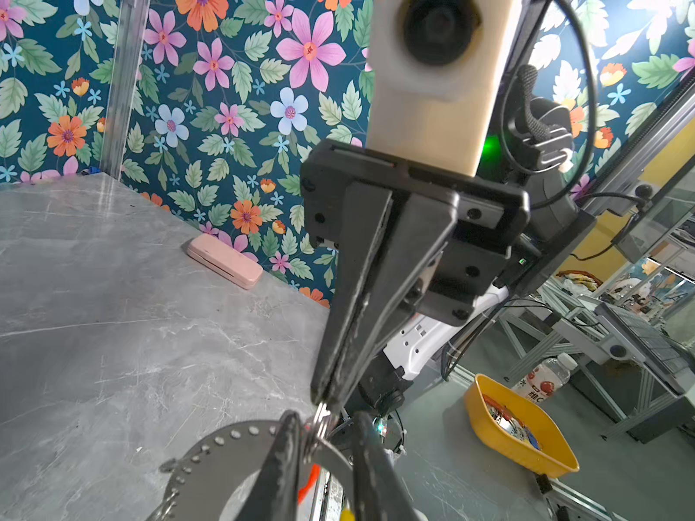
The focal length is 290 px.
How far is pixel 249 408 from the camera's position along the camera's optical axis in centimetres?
44.3

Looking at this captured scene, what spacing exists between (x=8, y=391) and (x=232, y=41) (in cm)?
66.6

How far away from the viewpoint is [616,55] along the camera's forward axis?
559mm

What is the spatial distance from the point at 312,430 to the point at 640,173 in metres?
0.796

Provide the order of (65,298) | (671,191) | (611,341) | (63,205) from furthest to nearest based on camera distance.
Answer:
(611,341), (63,205), (671,191), (65,298)

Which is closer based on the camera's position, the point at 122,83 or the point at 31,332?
the point at 31,332

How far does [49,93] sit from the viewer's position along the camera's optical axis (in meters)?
0.525

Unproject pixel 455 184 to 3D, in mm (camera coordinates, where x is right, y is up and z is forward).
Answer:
(51, 34, 144)

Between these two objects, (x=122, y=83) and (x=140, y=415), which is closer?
(x=140, y=415)

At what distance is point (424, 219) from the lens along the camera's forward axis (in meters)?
0.122

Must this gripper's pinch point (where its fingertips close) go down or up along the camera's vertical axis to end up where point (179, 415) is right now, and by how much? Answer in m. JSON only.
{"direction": "down", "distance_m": 0.146}

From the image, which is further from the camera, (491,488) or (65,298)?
(491,488)

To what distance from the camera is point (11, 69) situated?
456mm

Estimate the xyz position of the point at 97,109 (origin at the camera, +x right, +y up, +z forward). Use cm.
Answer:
(-57.4, 32.5, 63.4)

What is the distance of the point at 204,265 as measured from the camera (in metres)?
0.625

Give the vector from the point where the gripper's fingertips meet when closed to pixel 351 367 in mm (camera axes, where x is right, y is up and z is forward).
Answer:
(8, 17, 7)

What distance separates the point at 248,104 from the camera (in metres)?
0.652

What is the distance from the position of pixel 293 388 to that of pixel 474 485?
1.262ft

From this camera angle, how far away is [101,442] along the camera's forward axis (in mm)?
314

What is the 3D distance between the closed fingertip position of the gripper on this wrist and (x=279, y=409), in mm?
428

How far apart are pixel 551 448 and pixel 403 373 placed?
539mm

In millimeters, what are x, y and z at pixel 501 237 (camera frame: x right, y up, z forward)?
(74, 10, 146)

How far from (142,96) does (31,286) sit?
0.488m

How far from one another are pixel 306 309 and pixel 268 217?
0.246 metres

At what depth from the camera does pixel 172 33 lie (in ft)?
2.011

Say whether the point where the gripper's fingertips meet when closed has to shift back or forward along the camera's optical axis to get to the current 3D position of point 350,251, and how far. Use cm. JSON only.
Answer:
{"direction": "forward", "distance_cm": 2.5}

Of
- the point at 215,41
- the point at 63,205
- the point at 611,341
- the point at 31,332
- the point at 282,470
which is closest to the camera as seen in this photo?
the point at 282,470
